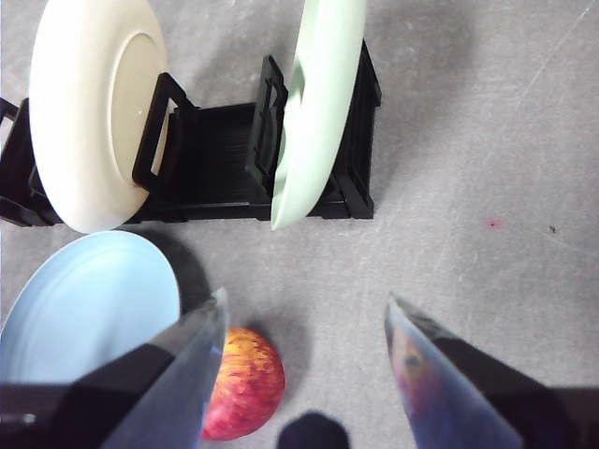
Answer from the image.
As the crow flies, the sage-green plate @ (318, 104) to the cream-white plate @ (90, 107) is 15 centimeters.
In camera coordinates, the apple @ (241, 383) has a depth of 26 centimeters.
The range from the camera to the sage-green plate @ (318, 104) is 20 centimeters.
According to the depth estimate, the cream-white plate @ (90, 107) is 26 centimeters from the camera.
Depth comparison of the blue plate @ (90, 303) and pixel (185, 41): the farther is pixel (185, 41).
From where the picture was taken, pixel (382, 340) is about 30 centimeters away.
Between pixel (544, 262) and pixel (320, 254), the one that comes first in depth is pixel (544, 262).
